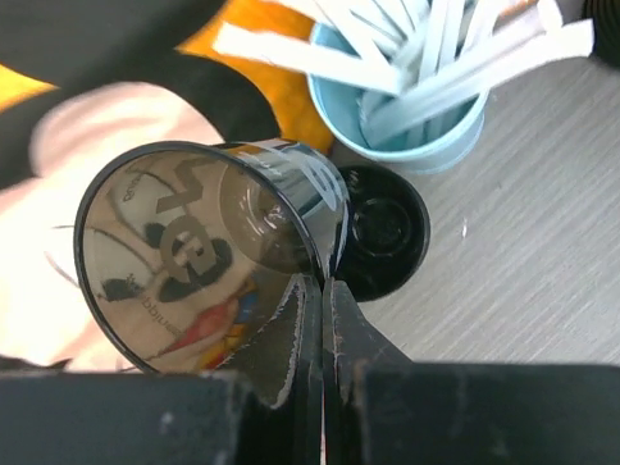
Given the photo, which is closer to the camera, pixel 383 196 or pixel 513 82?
pixel 383 196

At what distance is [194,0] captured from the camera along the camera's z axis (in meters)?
0.259

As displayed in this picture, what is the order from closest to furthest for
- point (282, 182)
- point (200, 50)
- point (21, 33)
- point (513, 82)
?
1. point (282, 182)
2. point (21, 33)
3. point (200, 50)
4. point (513, 82)

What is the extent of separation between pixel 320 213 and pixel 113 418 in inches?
5.47

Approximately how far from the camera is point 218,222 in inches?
7.94

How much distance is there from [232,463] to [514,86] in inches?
16.70

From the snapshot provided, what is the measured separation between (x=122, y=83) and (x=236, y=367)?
231mm

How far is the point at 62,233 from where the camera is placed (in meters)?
0.310

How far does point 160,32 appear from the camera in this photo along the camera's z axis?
0.261 meters

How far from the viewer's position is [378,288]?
0.327 metres

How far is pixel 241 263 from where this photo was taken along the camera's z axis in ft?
0.682

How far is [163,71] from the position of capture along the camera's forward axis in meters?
0.279

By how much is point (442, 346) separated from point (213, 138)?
0.256 metres

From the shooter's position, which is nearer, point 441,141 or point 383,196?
point 441,141

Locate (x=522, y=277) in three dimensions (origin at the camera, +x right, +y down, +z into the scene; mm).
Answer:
(173, 37, 404)

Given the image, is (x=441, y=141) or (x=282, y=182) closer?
(x=282, y=182)

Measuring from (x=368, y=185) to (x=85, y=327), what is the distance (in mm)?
214

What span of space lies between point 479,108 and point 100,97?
0.666 ft

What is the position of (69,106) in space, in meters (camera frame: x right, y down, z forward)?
(-0.123, -0.065, 0.262)

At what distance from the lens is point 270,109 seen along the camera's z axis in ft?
1.108

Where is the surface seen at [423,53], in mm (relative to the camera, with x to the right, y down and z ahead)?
(71, -112, 308)

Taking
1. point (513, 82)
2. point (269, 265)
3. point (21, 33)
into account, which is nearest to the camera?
point (269, 265)

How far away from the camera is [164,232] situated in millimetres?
190
